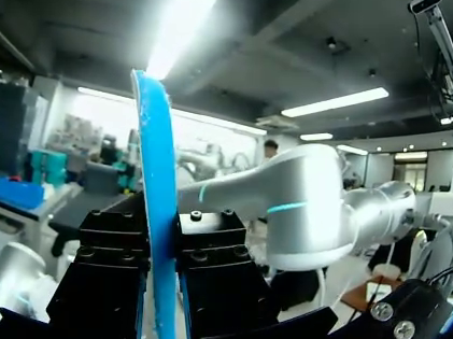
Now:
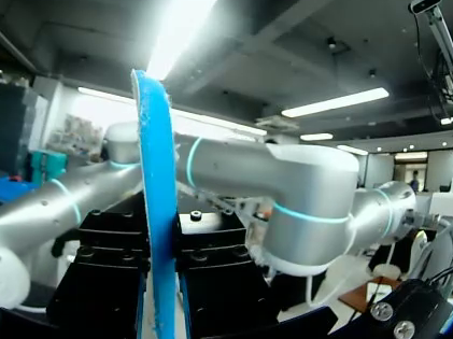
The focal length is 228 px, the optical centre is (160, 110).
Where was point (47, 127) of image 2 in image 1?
[47, 127]
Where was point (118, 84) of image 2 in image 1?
[118, 84]
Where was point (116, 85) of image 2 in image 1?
[116, 85]
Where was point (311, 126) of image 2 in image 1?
[311, 126]
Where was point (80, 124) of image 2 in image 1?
[79, 124]
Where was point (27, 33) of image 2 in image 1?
[27, 33]
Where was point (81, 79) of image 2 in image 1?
[80, 78]
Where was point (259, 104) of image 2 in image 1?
[259, 104]
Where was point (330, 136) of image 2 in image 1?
[330, 135]
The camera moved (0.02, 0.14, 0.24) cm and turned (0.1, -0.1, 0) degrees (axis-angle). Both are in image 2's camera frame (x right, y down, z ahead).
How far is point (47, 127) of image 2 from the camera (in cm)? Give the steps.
Match in image 1: (47, 127)
Lens distortion: too large to triangulate
Depth by eye: about 433.5 cm
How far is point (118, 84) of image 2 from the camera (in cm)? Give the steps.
Match in image 1: (118, 84)
Lens distortion: small
With the camera's turn undone = (118, 84) rotated by (-0.1, 0.1, 0) degrees = (118, 84)
Parallax in x = 118 - 118 = 0 px, too small to triangulate
Depth by eye: about 465.8 cm
